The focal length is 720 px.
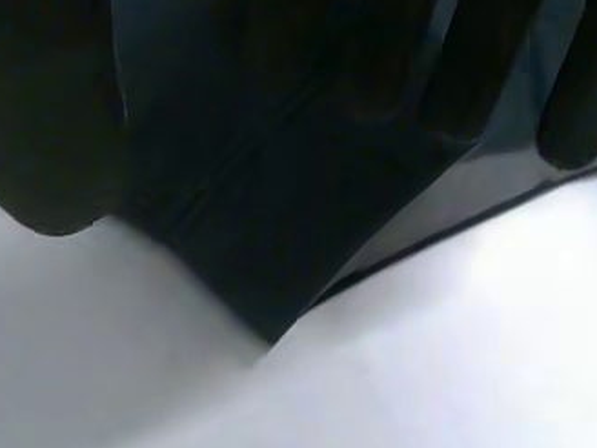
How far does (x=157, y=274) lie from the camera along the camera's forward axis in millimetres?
193

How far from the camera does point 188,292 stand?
0.645 ft

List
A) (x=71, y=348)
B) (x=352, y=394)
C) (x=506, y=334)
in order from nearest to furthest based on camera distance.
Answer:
(x=71, y=348) → (x=352, y=394) → (x=506, y=334)

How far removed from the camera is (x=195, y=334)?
7.58 inches

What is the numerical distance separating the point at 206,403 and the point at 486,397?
0.349 ft

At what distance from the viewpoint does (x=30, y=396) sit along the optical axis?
0.163 m

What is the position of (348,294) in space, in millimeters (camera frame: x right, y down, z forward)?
(16, 22, 228)

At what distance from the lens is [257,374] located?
198 mm

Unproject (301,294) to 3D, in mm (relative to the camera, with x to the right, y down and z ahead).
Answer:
(1, 19, 197)

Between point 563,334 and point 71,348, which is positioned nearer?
point 71,348

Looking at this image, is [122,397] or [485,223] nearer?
[122,397]

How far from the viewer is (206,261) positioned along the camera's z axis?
0.195 metres

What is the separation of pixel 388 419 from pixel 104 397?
0.088 meters

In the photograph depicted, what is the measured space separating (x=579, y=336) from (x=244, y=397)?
0.525 ft

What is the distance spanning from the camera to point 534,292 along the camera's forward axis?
11.16 inches

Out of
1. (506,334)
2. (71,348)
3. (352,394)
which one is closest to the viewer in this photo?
(71,348)

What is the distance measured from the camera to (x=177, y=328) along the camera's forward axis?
19.1 cm

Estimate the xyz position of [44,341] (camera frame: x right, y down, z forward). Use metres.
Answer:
(-0.059, 0.028, 0.170)

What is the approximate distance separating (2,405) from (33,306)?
2.4 cm

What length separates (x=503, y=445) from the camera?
0.240 meters

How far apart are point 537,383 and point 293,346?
108 mm

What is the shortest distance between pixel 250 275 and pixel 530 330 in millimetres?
131

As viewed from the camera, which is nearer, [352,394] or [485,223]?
[352,394]
